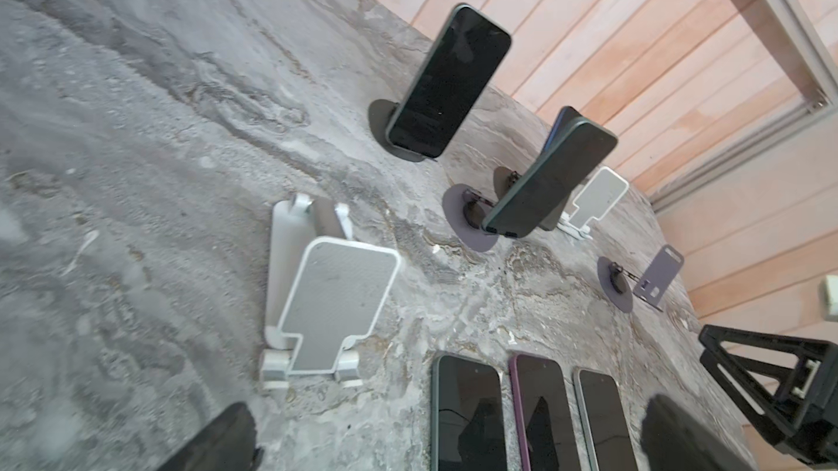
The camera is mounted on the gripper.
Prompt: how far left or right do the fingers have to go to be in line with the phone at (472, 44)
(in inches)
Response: right by 1.1 in

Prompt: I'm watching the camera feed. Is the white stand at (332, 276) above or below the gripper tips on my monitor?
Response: above

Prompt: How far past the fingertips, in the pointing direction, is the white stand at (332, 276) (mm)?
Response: 139 mm

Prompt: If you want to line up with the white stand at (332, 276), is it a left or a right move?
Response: left

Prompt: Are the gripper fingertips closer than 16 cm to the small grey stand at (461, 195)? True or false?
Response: false

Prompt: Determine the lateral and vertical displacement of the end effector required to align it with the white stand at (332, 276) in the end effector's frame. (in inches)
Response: left by 2.8 in and down by 2.6 in

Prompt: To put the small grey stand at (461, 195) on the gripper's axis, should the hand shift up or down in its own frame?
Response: down

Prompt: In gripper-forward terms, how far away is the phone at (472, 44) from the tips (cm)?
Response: 33.0 cm

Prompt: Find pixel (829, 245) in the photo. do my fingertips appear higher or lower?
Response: lower

